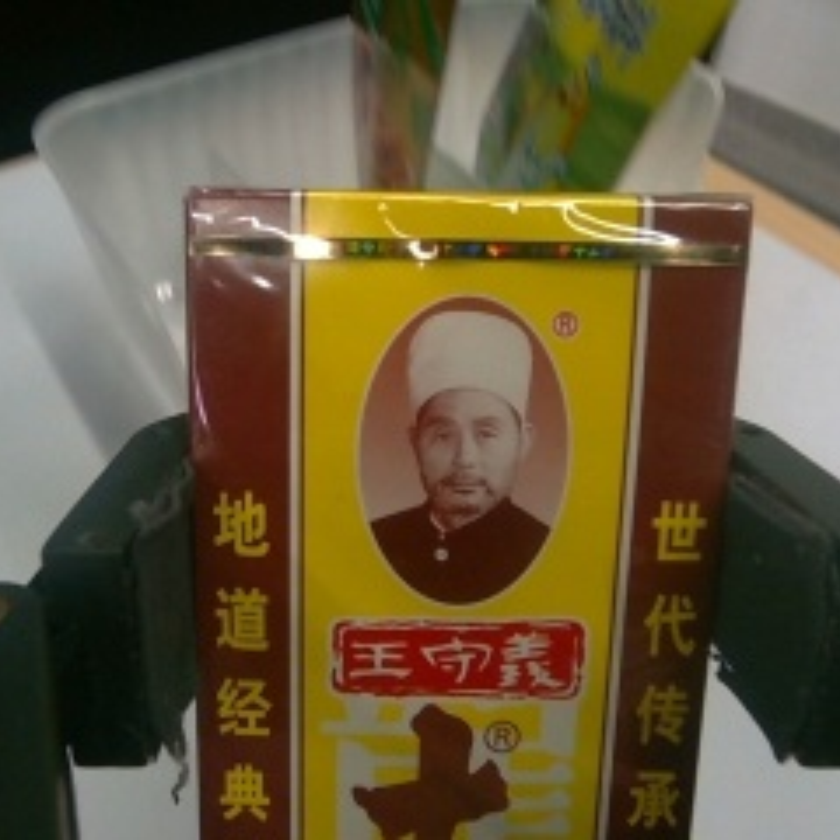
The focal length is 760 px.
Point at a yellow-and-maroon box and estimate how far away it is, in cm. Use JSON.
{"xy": [463, 351], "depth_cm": 7.6}
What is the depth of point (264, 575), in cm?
8.0
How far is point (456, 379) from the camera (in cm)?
7.7
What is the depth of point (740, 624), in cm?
7.8
